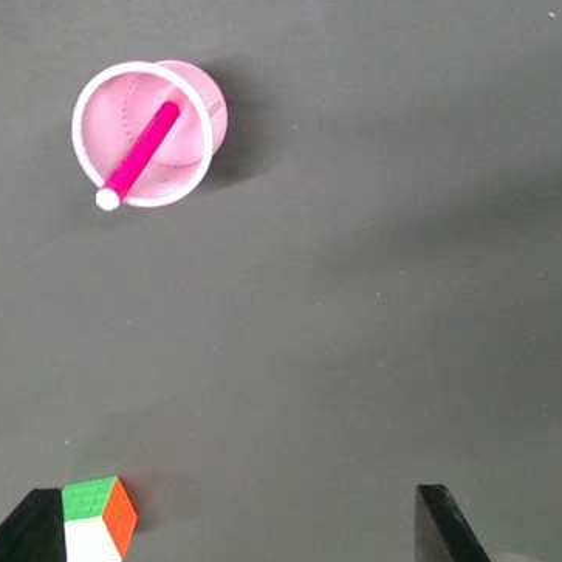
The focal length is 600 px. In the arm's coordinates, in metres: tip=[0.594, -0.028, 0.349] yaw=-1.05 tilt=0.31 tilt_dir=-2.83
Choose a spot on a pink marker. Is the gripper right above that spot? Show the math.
Pink marker: at (141, 155)
Where the gripper would land: (295, 209)
Gap right in the image ≈ -0.096 m
Gap up in the image ≈ 0.060 m
Image right, in the arm's axes = (cos(yaw), sin(yaw)) = (cos(-1.05), sin(-1.05)) = (0.498, -0.867)
Image up, in the arm's axes = (-sin(yaw), cos(yaw)) = (0.867, 0.498)
Move = gap right · image right + gap up · image up = -0.096 · (0.498, -0.867) + 0.060 · (0.867, 0.498) = (0.004, 0.113) m
Target = tip + move = (0.594, -0.028) + (0.004, 0.113) = (0.598, 0.085) m
Distance to move = √(0.004² + 0.113²) = 0.113 m
Lined up (within 0.02 m)? 0.113 ≥ 0.02, so no
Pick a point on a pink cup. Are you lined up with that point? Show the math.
Pink cup: at (194, 96)
Where the gripper would land: (295, 209)
Gap right in the image ≈ -0.058 m
Gap up in the image ≈ 0.096 m
Image right, in the arm's axes = (cos(yaw), sin(yaw)) = (cos(-1.05), sin(-1.05)) = (0.498, -0.867)
Image up, in the arm's axes = (-sin(yaw), cos(yaw)) = (0.867, 0.498)
Move = gap right · image right + gap up · image up = -0.058 · (0.498, -0.867) + 0.096 · (0.867, 0.498) = (0.054, 0.098) m
Target = tip + move = (0.594, -0.028) + (0.054, 0.098) = (0.648, 0.070) m
Distance to move = √(0.054² + 0.098²) = 0.112 m
Lined up (within 0.02 m)? 0.112 ≥ 0.02, so no
